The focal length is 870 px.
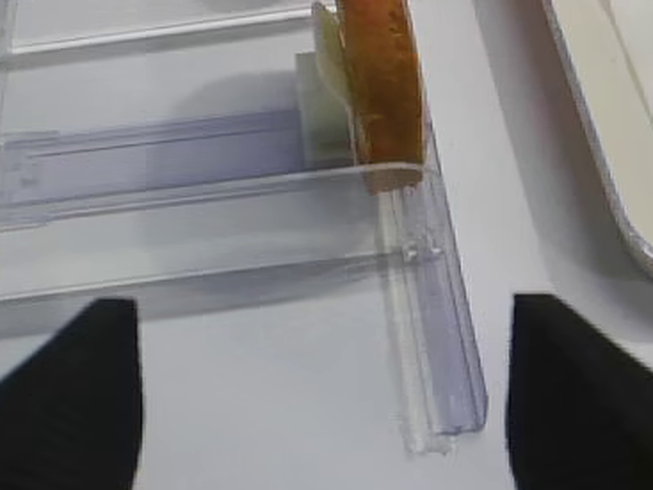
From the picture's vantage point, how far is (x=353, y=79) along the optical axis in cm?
25.7

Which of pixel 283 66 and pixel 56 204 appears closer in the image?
pixel 56 204

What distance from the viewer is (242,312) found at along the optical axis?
12.12 inches

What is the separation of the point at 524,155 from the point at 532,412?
9.18 inches

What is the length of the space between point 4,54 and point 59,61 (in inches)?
1.02

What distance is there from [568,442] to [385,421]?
191 millimetres

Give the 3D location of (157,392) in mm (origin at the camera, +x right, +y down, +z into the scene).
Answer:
(-56, 49, 296)

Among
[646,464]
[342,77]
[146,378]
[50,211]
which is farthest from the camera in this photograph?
[50,211]

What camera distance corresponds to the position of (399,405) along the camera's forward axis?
28.9 cm

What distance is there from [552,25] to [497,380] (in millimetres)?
147

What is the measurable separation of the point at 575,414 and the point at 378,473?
0.626ft

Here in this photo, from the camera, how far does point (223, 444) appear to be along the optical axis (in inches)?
11.30

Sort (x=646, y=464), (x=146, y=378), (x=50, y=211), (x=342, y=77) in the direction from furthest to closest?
(x=50, y=211) > (x=146, y=378) > (x=342, y=77) > (x=646, y=464)

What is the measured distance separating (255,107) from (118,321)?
0.251 metres

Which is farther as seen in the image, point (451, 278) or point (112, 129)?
point (112, 129)

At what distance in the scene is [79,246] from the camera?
0.325 m

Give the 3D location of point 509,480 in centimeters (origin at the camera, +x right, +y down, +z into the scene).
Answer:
(5.6, 7.1, 27.6)

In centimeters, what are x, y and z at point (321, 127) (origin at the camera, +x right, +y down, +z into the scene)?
(-0.2, -4.3, 31.3)

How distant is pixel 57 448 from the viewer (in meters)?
0.090

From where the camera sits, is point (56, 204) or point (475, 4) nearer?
point (56, 204)

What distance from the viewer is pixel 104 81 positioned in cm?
36.3

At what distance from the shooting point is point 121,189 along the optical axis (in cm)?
33.6

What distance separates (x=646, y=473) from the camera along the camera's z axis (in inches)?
3.08
